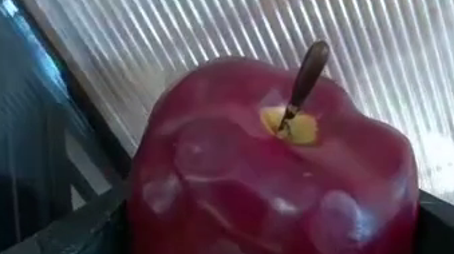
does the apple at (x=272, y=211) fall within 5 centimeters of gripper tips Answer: Yep.
